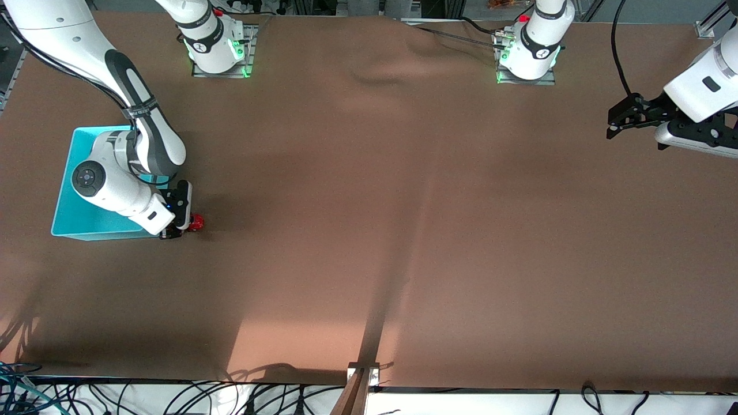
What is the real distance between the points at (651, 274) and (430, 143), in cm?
71.8
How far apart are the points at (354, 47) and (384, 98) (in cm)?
22.5
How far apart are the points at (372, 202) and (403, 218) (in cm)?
10.3
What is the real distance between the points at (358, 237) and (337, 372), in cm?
35.7
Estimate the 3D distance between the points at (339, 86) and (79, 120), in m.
0.841
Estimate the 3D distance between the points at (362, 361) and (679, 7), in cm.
292.7
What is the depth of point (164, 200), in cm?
89.2
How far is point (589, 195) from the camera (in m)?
1.118
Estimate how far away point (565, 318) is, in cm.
100.6
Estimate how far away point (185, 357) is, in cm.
97.6
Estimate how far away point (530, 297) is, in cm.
102.0
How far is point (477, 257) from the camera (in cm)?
105.8
